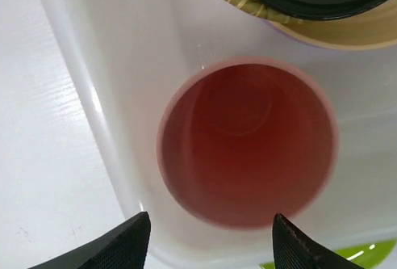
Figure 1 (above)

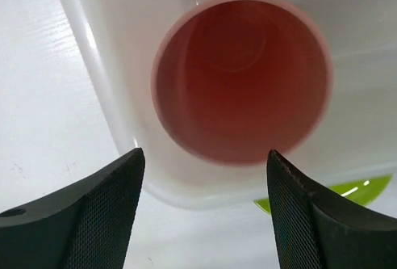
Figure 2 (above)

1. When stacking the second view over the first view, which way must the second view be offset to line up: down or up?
Down.
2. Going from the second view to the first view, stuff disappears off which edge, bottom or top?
Bottom.
